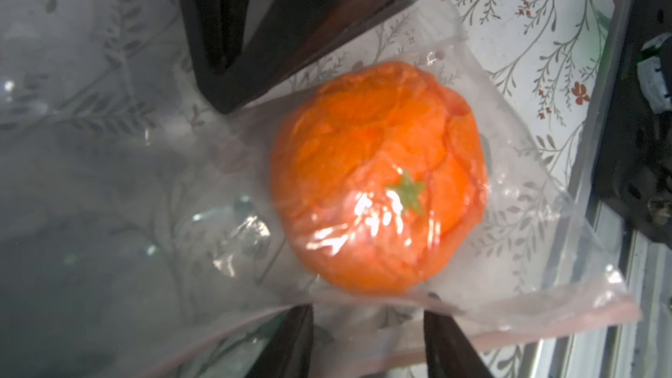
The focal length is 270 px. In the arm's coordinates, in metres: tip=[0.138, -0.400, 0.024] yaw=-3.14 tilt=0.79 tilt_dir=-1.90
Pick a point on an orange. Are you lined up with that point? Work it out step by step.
Orange: at (379, 181)
Where the gripper would land if lowered straight down: (359, 301)
Error right in the image ≈ -0.005 m (measured in the arm's xy plane; from this camera angle, the point appears right of the landing spot)
Error up in the image ≈ 0.037 m
Image right, in the arm's axes = (cos(yaw), sin(yaw)) = (cos(-3.14), sin(-3.14)) = (-1.000, -0.002)
Image up, in the arm's axes = (-sin(yaw), cos(yaw)) = (0.002, -1.000)
Move = error right · image right + error up · image up = -0.005 · (-1.000, -0.002) + 0.037 · (0.002, -1.000) = (0.005, -0.037) m
Target = tip + move = (0.138, -0.400) + (0.005, -0.037) = (0.143, -0.437) m
Length of the move = √(0.005² + (-0.037)²) = 0.037 m
Lined up (within 0.02 m)? 0.037 ≥ 0.02, so no
